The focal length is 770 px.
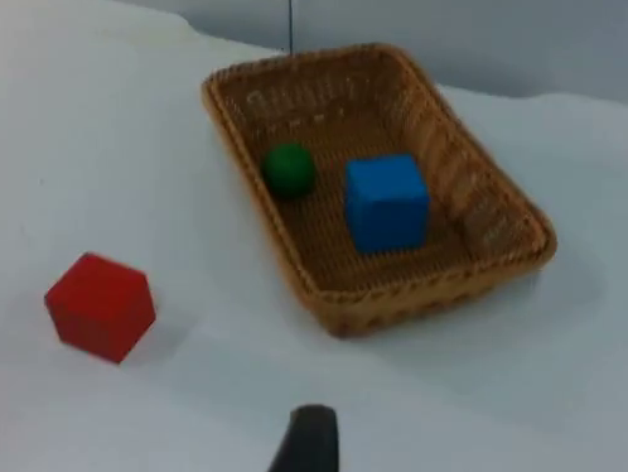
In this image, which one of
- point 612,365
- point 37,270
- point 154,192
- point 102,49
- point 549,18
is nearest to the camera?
point 612,365

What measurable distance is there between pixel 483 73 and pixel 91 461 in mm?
528

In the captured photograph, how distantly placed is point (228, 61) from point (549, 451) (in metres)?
0.504

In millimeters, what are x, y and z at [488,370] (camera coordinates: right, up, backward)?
(118, -91, -519)

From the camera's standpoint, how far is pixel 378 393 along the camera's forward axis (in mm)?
504

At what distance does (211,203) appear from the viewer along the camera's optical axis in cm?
63.6

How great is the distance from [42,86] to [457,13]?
407mm

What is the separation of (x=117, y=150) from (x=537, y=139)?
1.242 ft

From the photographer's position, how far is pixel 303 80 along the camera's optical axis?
2.221ft

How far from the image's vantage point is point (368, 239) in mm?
567

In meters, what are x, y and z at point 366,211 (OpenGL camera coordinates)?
(0.037, 0.018, -0.546)

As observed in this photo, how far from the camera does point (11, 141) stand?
0.693 metres

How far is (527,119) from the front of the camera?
72.8cm

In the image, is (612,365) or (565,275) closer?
(612,365)

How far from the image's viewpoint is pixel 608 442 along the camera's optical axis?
0.480m

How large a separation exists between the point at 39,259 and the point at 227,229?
0.474ft

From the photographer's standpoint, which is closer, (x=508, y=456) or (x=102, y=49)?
(x=508, y=456)

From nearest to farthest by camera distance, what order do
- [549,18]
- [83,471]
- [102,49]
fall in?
[83,471], [549,18], [102,49]

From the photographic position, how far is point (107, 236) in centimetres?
60.7

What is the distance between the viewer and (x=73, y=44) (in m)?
0.813

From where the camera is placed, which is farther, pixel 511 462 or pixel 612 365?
pixel 612 365

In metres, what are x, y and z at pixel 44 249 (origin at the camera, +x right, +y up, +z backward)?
(-0.208, -0.010, -0.596)

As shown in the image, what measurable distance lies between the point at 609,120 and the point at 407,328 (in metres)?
0.329
